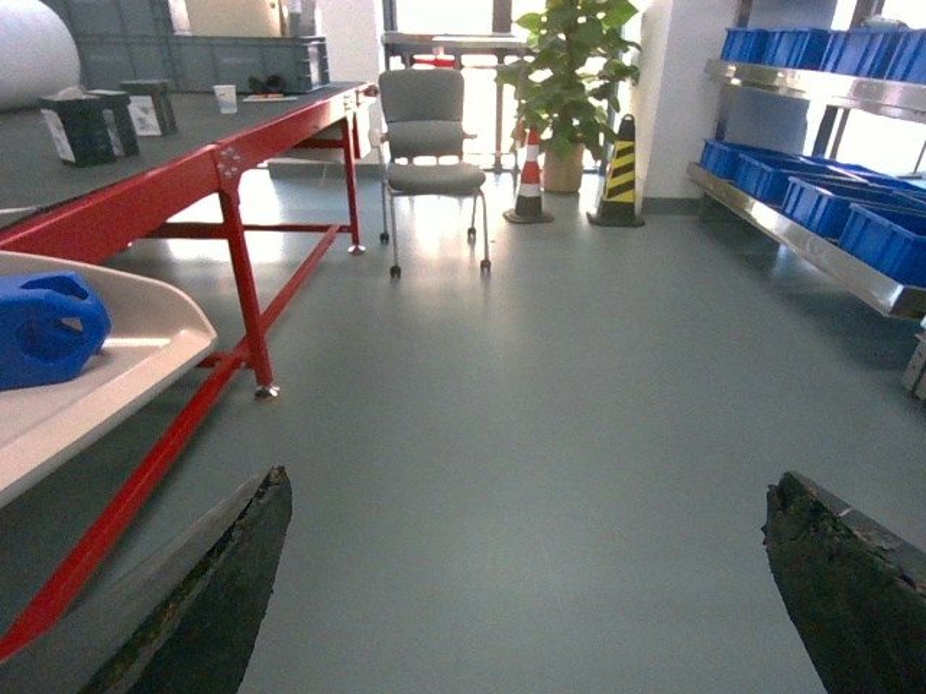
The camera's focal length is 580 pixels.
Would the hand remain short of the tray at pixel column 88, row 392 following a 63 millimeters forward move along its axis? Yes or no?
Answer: Yes
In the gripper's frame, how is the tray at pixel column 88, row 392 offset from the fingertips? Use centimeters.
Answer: Left 19.5 centimeters; down 8.3 centimeters; forward 15.2 centimeters
